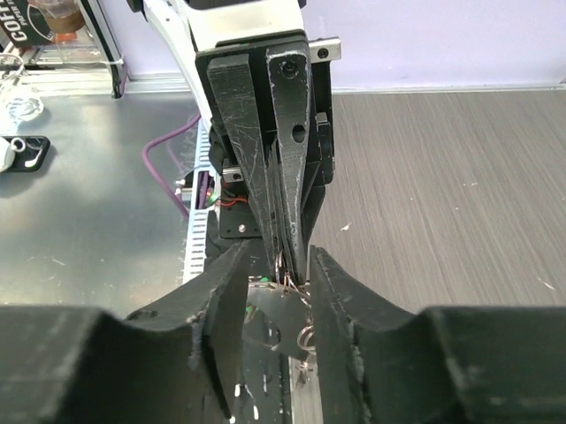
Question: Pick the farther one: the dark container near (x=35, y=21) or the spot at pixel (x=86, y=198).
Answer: the dark container near (x=35, y=21)

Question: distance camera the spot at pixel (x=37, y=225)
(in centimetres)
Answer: 52.5 cm

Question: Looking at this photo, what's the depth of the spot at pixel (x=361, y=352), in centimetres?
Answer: 4.8 cm

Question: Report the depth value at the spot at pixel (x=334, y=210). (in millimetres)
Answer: 549 mm

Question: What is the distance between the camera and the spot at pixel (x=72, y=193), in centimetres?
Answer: 55.9 cm

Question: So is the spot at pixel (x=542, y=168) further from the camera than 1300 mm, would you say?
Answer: no

